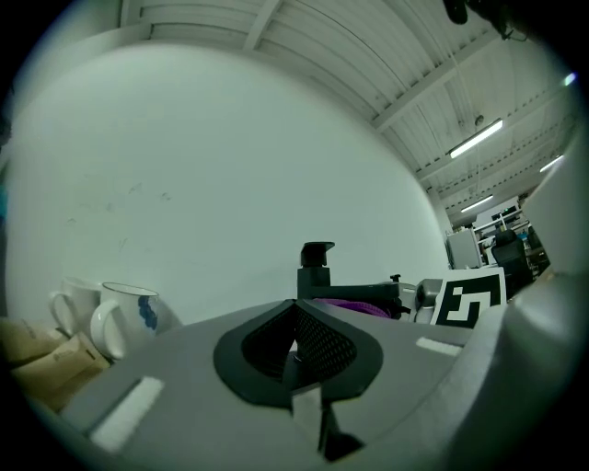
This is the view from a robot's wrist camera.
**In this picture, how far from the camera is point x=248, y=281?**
Maybe 224 mm.

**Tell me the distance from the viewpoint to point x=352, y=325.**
67 mm, roughly.

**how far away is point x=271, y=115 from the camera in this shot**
Around 408 mm.

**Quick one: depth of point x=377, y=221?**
Roughly 515 mm from the viewpoint.

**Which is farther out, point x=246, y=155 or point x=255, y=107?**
Farther: point x=255, y=107

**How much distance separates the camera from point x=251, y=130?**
Approximately 337 mm.

